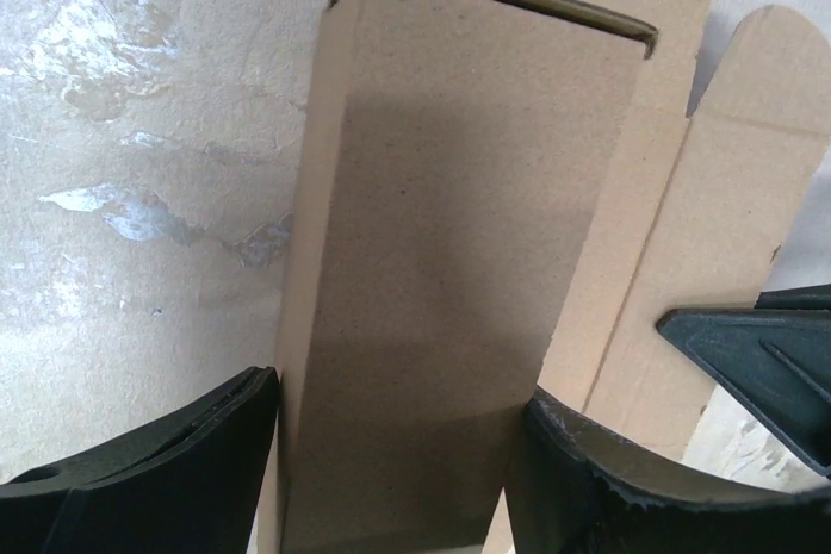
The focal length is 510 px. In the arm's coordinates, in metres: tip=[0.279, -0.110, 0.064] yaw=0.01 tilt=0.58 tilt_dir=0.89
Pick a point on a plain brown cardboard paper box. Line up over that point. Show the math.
Plain brown cardboard paper box: pixel (473, 92)
Going straight down, the gripper lands at: (382, 377)
Offset right in the picture ≈ 0.001 m
Offset up in the picture ≈ 0.078 m
Picture right, in the arm's axes = (cos(yaw), sin(yaw)) = (cos(0.01), sin(0.01)) = (1.000, 0.010)
Picture up, in the arm's axes = (-sin(yaw), cos(yaw)) = (-0.010, 1.000)
Move = offset right · picture right + offset up · picture up = 0.001 · (1.000, 0.010) + 0.078 · (-0.010, 1.000) = (0.000, 0.078) m
New position = tip + move = (0.279, -0.110) + (0.000, 0.078) = (0.279, -0.032) m
Length of the move = √(0.000² + 0.078²) = 0.078 m
Lined up before the move (within 0.02 m)? 0.078 ≥ 0.02, so no
